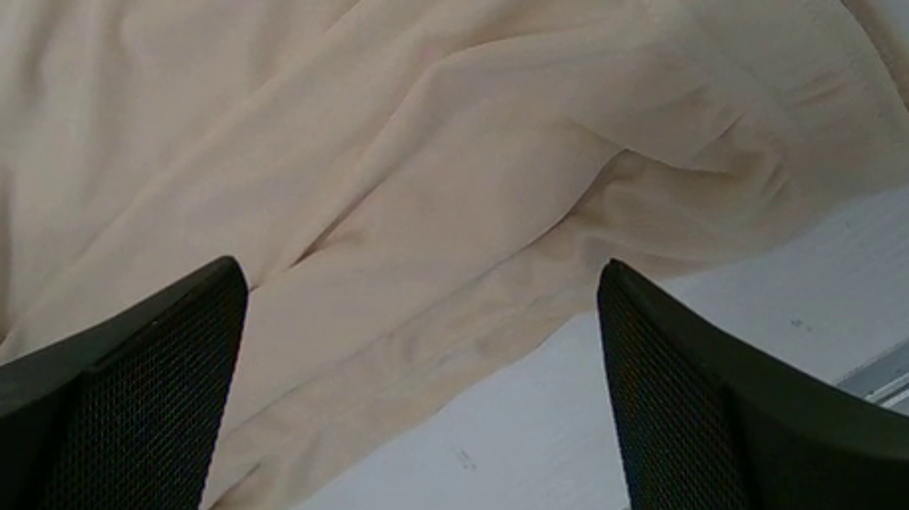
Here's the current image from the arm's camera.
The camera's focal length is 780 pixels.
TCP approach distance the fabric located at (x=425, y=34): 4.4 in
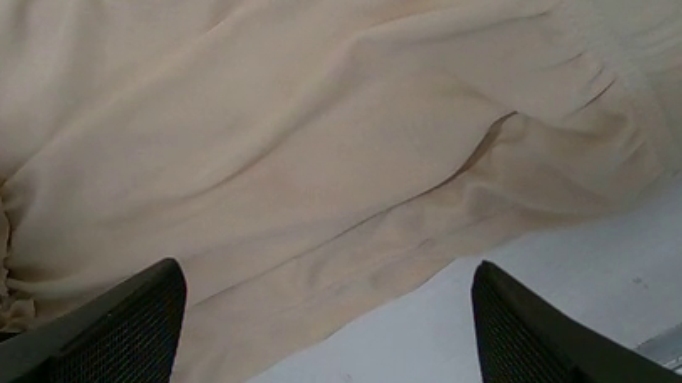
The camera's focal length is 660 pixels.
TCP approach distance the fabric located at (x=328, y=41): 5.3 in
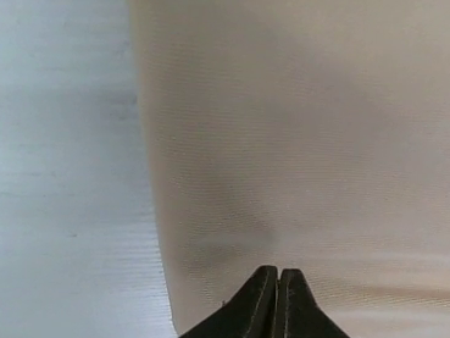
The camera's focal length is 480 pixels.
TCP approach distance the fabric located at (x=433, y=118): 1.8 in
